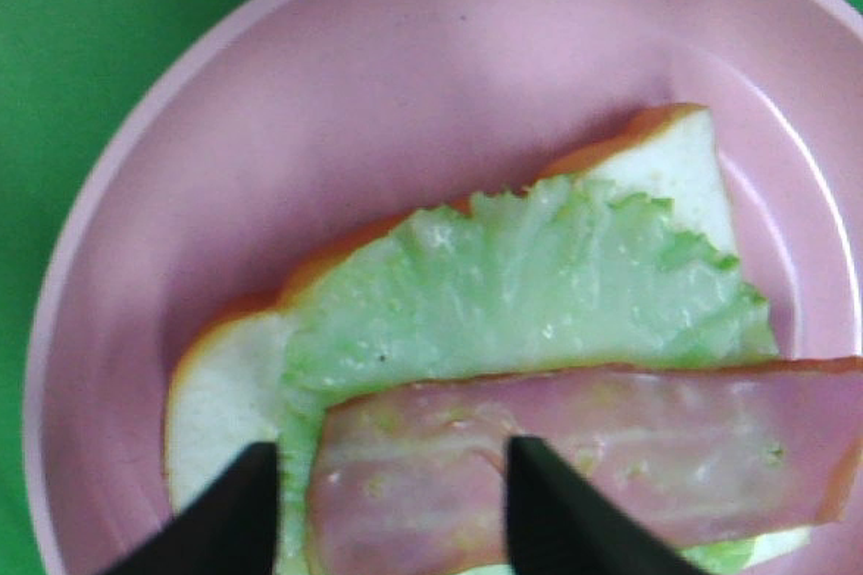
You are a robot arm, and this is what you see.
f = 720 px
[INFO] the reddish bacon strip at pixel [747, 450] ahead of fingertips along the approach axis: 0.033 metres
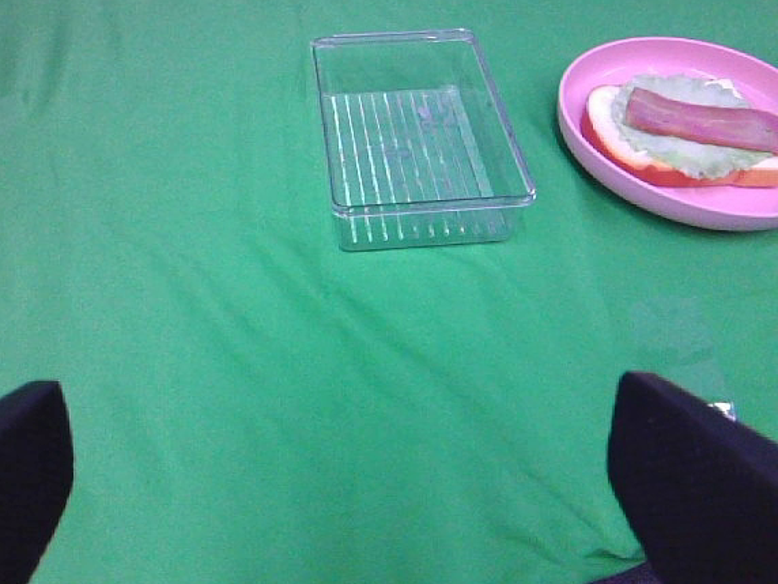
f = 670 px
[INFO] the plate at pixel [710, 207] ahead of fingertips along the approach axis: 0.327 metres
